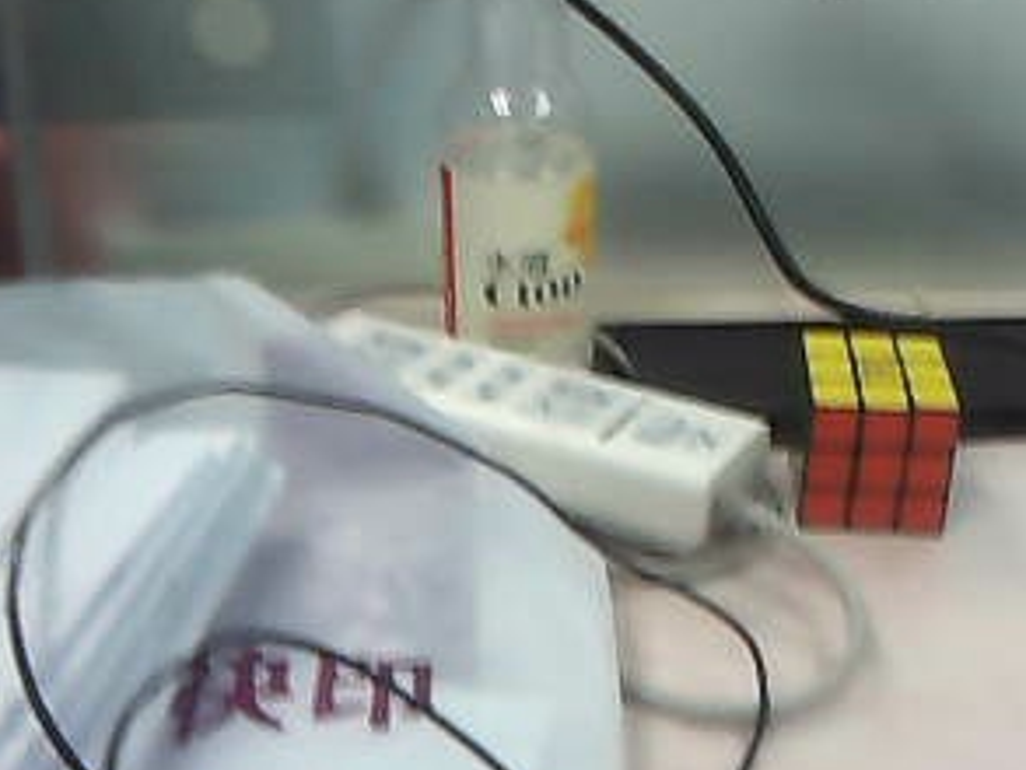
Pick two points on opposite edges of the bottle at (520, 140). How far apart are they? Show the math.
Real size ≈ 5.4 cm
Edges: (449, 140), (583, 140)
Size in the image = 583 − 449 = 134 px
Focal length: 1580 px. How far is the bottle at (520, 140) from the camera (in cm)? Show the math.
Distance from the camera = focal length × real size / size in the image = 1580 × 5.4 / 134 = 63.7 cm
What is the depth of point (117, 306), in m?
0.56
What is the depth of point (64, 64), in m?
0.69
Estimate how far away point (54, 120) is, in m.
0.71
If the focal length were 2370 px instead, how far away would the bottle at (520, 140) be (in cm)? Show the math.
Distance from the camera = focal length × real size / size in the image = 2370 × 5.4 / 134 = 95.5 cm
